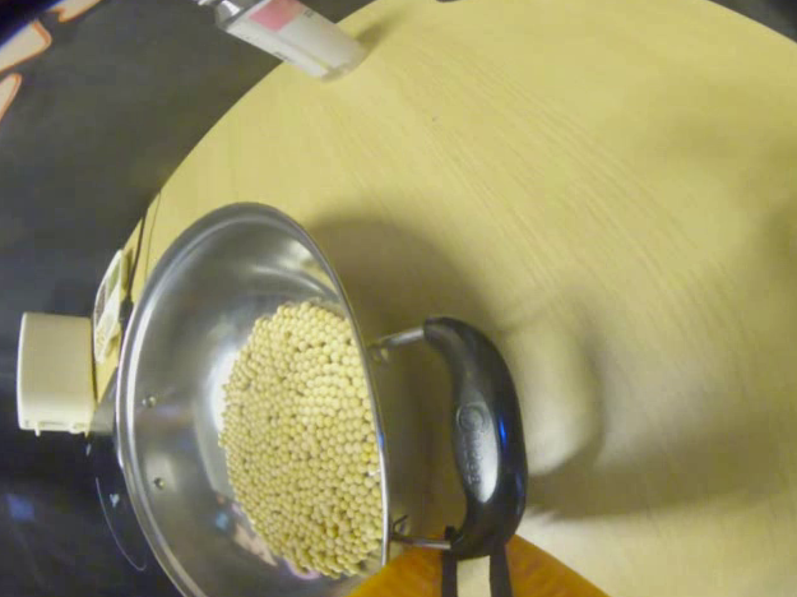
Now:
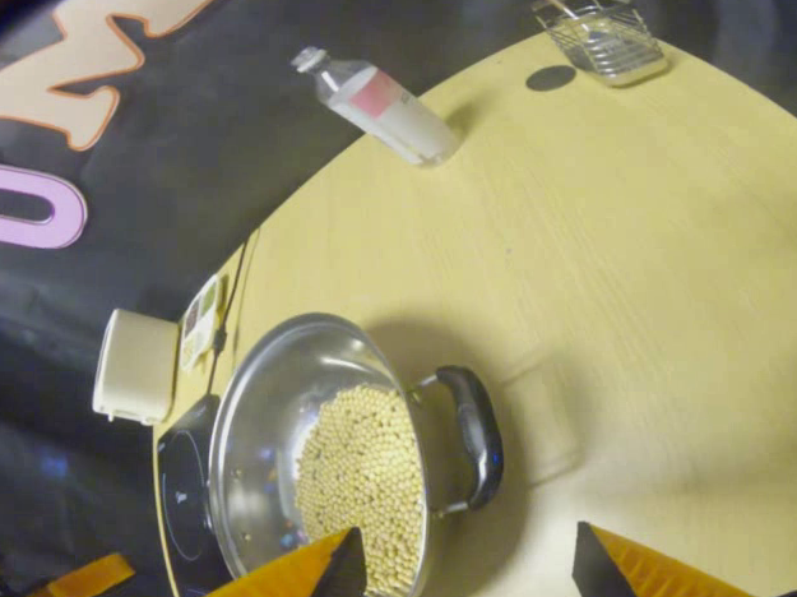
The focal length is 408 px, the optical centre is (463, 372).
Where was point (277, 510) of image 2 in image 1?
[202, 480]
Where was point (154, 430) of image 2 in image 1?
[85, 437]
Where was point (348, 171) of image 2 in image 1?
[246, 107]
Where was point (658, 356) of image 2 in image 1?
[636, 187]
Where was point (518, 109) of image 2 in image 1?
[430, 16]
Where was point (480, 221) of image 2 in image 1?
[396, 107]
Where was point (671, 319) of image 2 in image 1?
[638, 151]
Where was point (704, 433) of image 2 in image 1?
[717, 260]
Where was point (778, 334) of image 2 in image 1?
[760, 157]
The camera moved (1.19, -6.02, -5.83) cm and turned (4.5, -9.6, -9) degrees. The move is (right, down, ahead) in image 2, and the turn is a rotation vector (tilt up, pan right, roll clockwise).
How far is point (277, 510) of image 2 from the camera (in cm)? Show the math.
In image 1: (202, 480)
Lens distortion: too large to triangulate
Depth by eye ≈ 34.2 cm
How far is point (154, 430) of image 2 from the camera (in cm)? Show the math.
In image 1: (85, 437)
Lens distortion: too large to triangulate
Depth by eye ≈ 76.6 cm
